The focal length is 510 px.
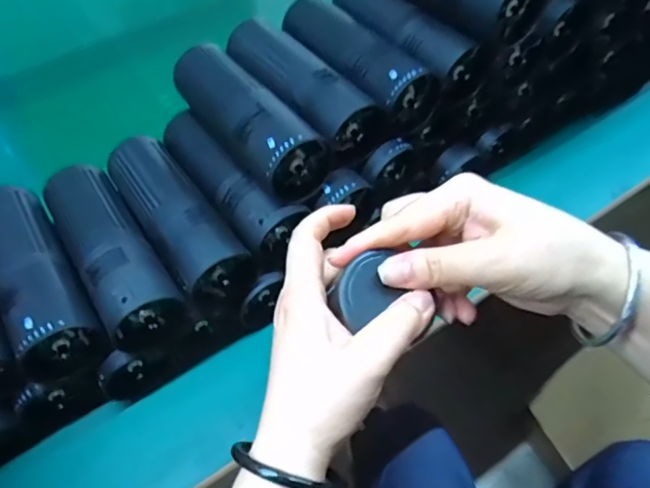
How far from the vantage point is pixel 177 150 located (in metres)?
0.447

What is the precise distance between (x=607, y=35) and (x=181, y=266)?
1.432ft

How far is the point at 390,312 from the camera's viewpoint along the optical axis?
0.256 m

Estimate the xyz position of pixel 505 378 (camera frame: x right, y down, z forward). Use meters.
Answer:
(0.425, 0.315, 1.218)

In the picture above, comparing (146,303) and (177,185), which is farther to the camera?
(177,185)

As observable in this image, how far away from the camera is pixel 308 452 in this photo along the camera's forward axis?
0.239 metres

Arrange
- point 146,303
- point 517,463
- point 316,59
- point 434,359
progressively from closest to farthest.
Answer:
point 146,303 → point 316,59 → point 517,463 → point 434,359

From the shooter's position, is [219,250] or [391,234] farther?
[219,250]

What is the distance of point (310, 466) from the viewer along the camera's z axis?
23.9 cm

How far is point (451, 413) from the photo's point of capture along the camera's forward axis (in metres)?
1.296

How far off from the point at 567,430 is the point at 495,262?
68.3 cm

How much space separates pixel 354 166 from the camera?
41.8 centimetres

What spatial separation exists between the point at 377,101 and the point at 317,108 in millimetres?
48

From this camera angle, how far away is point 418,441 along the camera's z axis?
1.970 ft

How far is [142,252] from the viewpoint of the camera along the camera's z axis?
0.366 m

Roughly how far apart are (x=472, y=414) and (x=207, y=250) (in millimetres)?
1099

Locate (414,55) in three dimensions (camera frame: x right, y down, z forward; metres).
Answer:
(0.073, -0.153, 0.423)

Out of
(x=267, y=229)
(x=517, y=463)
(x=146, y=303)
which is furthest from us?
(x=517, y=463)

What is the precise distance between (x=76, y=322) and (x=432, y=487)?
1.358ft

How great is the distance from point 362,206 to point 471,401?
0.997 meters

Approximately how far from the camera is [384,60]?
0.414 meters

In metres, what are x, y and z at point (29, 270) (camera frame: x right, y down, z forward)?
(-0.209, 0.019, 0.357)

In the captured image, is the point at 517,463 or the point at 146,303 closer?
the point at 146,303
